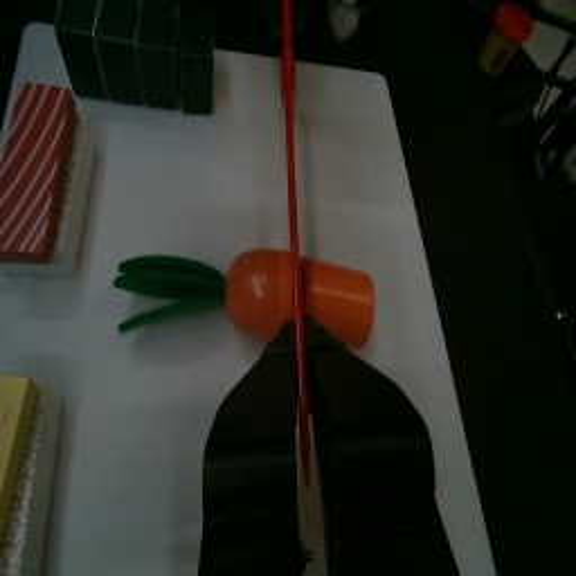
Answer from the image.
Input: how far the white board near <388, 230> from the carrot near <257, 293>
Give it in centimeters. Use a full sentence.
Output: The actual distance between the white board near <388, 230> and the carrot near <257, 293> is close to 11.5 cm.
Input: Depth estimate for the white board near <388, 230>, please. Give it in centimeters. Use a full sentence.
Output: The white board near <388, 230> lies at roughly 24.0 cm from the camera.
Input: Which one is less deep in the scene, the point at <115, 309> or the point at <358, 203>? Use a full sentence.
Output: Depth-wise, of the point at <115, 309> and the point at <358, 203>, the nearer is the point at <115, 309>.
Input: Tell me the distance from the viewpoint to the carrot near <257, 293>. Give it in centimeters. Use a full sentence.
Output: Looking through the camera, the carrot near <257, 293> is about 16.5 cm away.
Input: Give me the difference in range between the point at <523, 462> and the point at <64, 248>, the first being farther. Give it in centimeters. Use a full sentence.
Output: Subtracting the depth of the point at <64, 248> from that of the point at <523, 462> gives 3.8 cm.
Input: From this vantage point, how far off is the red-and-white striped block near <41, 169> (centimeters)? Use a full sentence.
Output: From the viewpoint of this photo, the red-and-white striped block near <41, 169> is 16.6 cm away.
